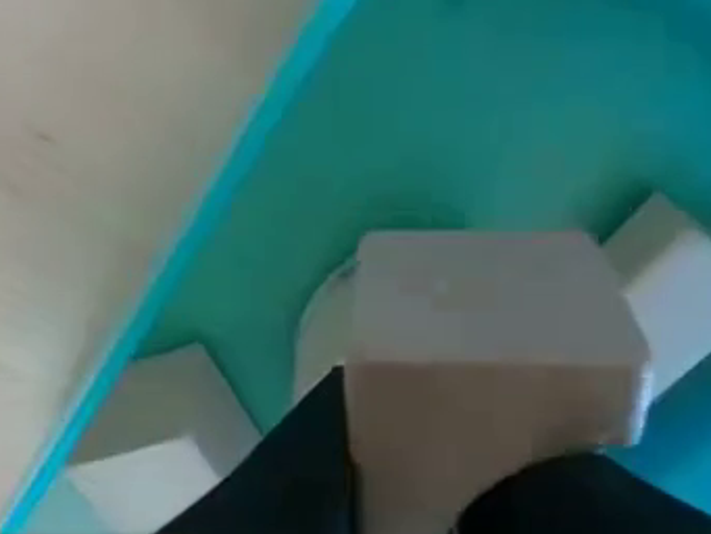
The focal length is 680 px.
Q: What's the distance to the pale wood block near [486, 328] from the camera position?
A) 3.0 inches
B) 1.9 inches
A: A
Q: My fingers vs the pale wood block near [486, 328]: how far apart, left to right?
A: 0.3 inches right
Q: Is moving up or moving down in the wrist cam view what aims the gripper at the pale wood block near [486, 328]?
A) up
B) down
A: A
